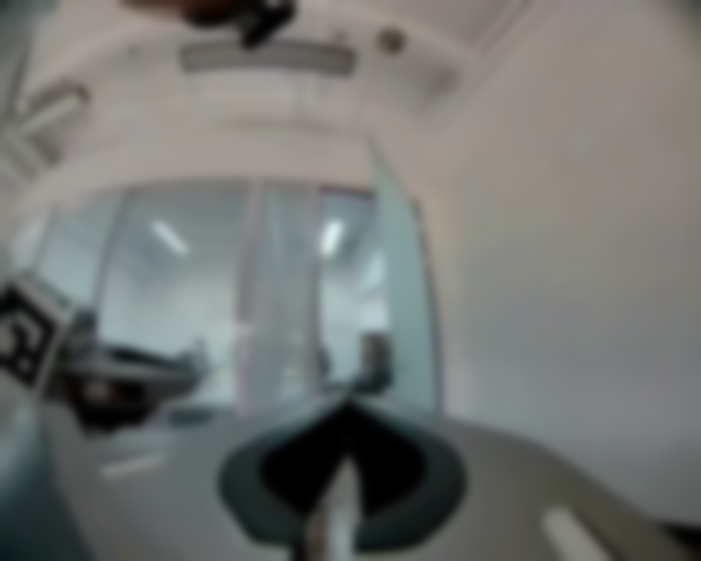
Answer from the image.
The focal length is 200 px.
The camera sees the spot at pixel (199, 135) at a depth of 1289 mm.
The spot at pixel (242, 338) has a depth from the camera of 1010 mm.
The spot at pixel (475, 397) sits 1193 mm from the camera.
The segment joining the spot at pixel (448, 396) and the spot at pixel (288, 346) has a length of 1147 mm.
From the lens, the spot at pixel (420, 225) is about 1583 mm away.
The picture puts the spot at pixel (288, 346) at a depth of 1074 mm.
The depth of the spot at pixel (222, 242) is 1129 mm.
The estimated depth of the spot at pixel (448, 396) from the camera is 1218 mm.
